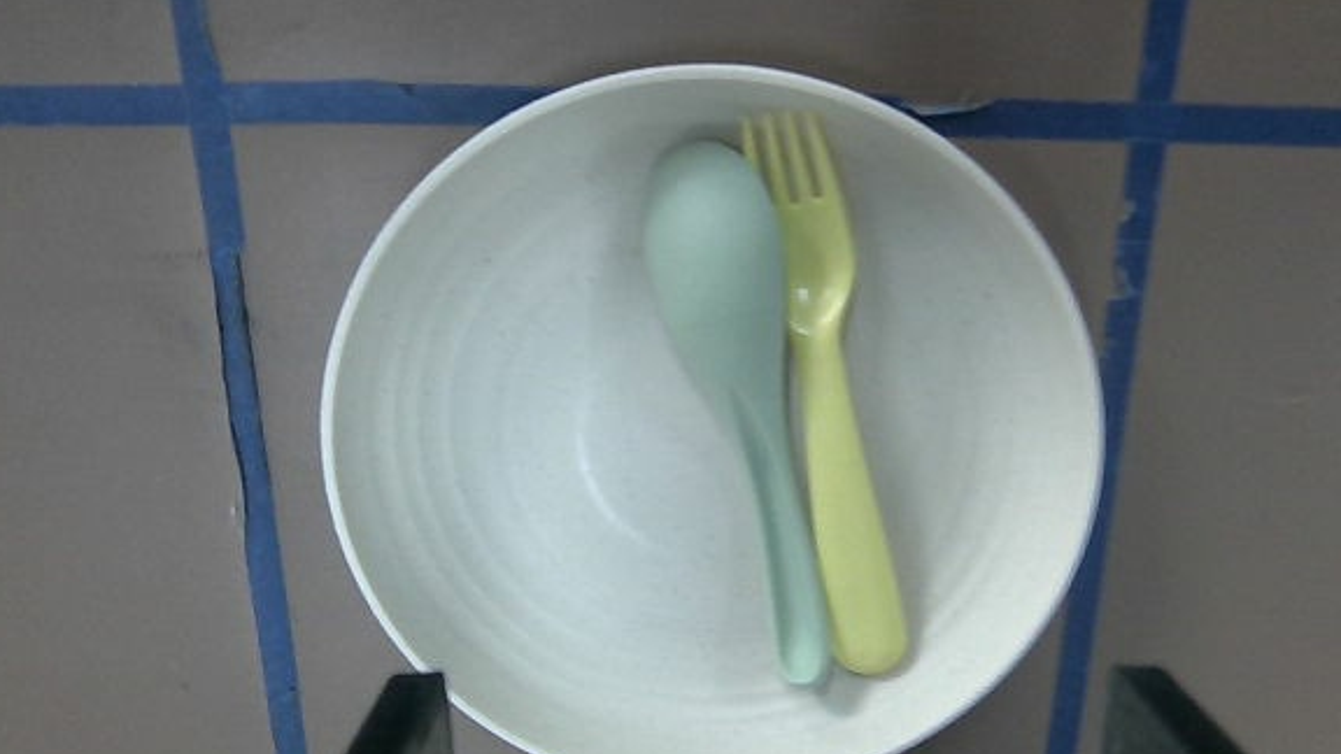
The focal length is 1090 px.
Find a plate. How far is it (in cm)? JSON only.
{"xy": [541, 496], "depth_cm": 30.7}
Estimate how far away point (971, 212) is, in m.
0.27
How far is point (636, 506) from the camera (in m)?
0.31
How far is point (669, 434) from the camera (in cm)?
30.5
